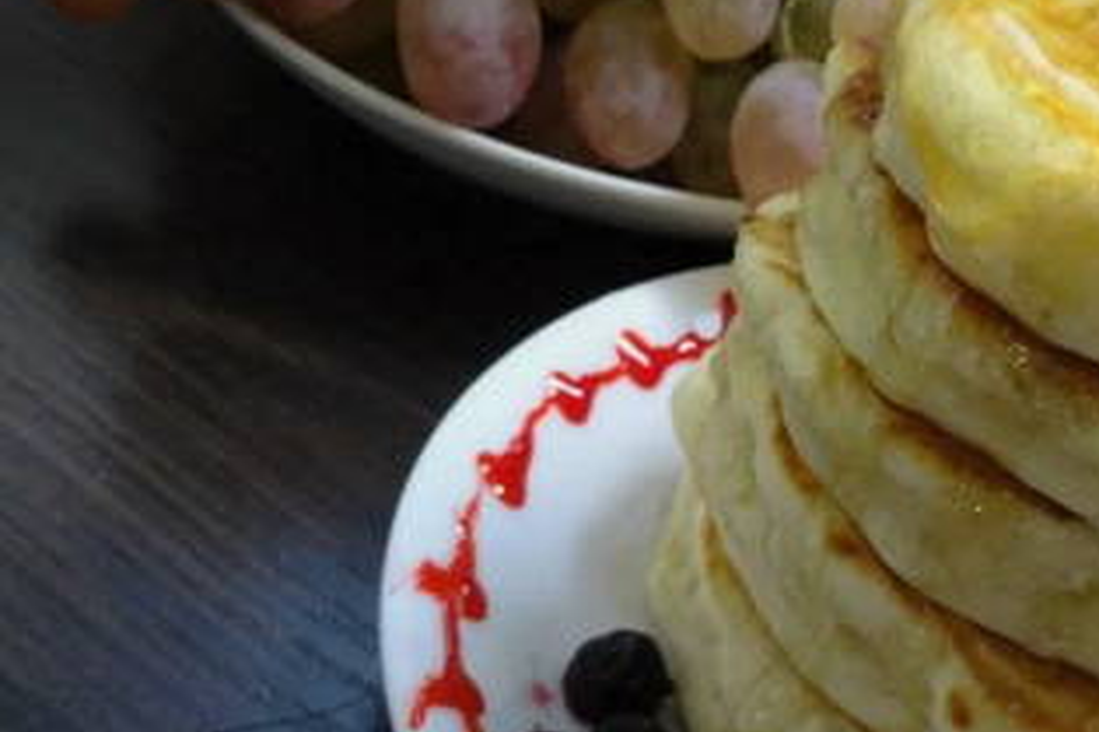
Query: Report the depth value at the white ceramic plate located at (x=495, y=152). Give it in inches. Return JSON.
Result: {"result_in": 17}
